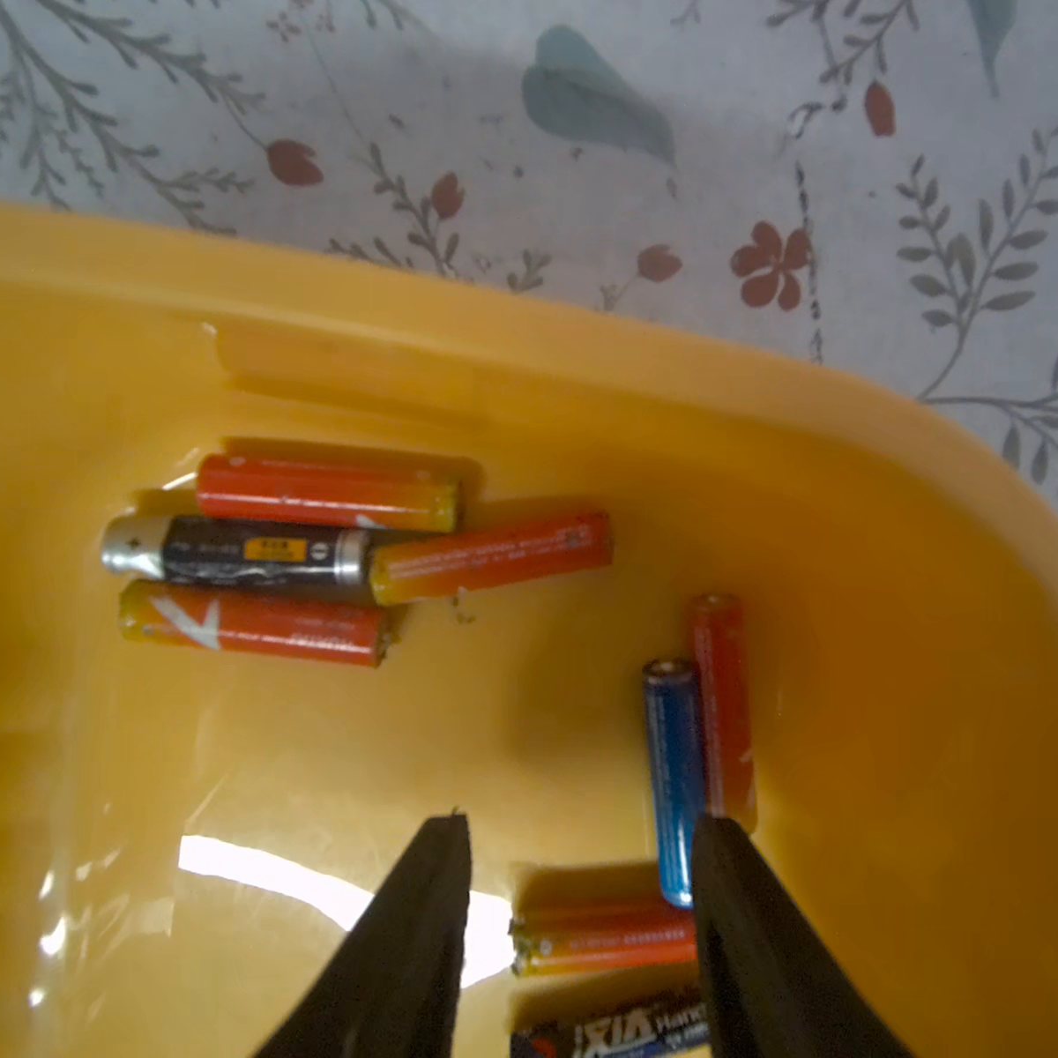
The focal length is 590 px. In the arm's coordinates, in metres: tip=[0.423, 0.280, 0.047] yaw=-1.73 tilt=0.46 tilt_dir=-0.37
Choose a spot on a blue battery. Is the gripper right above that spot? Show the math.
Blue battery: at (672, 778)
Going straight down, the gripper lands at: (569, 784)
Gap right in the picture ≈ 0.020 m
Gap up in the picture ≈ 0.004 m
Picture right, in the arm's axes = (cos(yaw), sin(yaw)) = (cos(-1.73), sin(-1.73)) = (-0.159, -0.987)
Picture up, in the arm's axes = (-sin(yaw), cos(yaw)) = (0.987, -0.159)
Move = gap right × picture right + gap up × picture up = 0.020 × (-0.159, -0.987) + 0.004 × (0.987, -0.159) = (0.001, -0.020) m
New position = tip + move = (0.423, 0.280) + (0.001, -0.020) = (0.424, 0.260) m
Distance to move = √(0.001² + (-0.020)²) = 0.02002 m
Lined up (within 0.02 m)? 0.02002 ≥ 0.02, so no
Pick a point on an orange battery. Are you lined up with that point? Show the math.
Orange battery: at (600, 939)
Going straight down, the gripper lands at: (569, 784)
Gap right in the picture ≈ 0.006 m
Gap up in the picture ≈ -0.026 m
Picture right, in the arm's axes = (cos(yaw), sin(yaw)) = (cos(-1.73), sin(-1.73)) = (-0.159, -0.987)
Picture up, in the arm's axes = (-sin(yaw), cos(yaw)) = (0.987, -0.159)
Move = gap right × picture right + gap up × picture up = 0.006 × (-0.159, -0.987) + (-0.026) × (0.987, -0.159) = (-0.027, -0.002) m
New position = tip + move = (0.423, 0.280) + (-0.027, -0.002) = (0.396, 0.278) m
Distance to move = √((-0.027)² + (-0.002)²) = 0.027 m
Lined up (within 0.02 m)? 0.027 ≥ 0.02, so no
